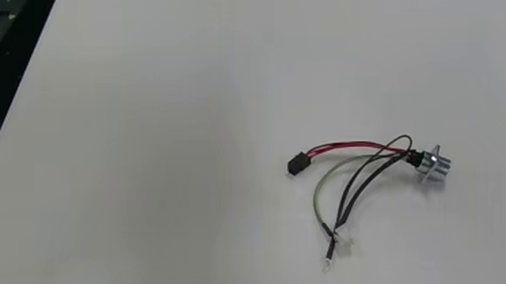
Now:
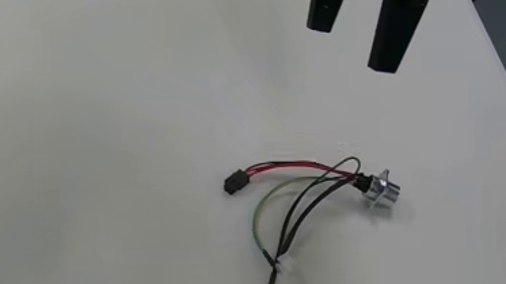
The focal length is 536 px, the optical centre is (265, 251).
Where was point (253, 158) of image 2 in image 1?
[313, 141]
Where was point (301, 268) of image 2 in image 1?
[357, 238]
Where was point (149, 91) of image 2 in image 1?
[221, 86]
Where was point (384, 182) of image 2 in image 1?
[435, 157]
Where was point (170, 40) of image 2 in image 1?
[238, 38]
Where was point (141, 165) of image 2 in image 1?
[215, 152]
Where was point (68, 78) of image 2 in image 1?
[150, 79]
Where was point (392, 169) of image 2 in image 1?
[445, 144]
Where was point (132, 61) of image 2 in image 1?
[205, 60]
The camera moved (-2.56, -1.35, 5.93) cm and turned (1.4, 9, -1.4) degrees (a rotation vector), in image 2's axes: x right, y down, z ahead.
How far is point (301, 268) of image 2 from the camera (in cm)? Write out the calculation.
Same point in image 1: (357, 238)
Lens distortion: small
Corrected for the turn = (357, 238) rotated by (-1.4, -9, 1.4) degrees = (272, 252)
Parallax in x = 272 - 301 = -29 px
Pixels from centre = 272 - 265 = 7 px
Depth = (focal length · move right - pixels from centre · move ahead) / parallax = (536 · (-2.56) - 7 · 5.93) / (-29) = (-1372.16 - 41.51) / (-29) = -1413.67 / (-29) = 48.7 cm
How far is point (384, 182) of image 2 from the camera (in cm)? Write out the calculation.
Same point in image 1: (435, 157)
Lens distortion: small
Corrected for the turn = (435, 157) rotated by (-1.4, -9, 1.4) degrees = (348, 177)
Parallax in x = 348 - 384 = -36 px
Pixels from centre = 348 - 265 = 83 px
Depth = (focal length · move right - pixels from centre · move ahead) / parallax = (536 · (-2.56) - 83 · 5.93) / (-36) = (-1372.16 - 492.19) / (-36) = -1864.35 / (-36) = 51.8 cm
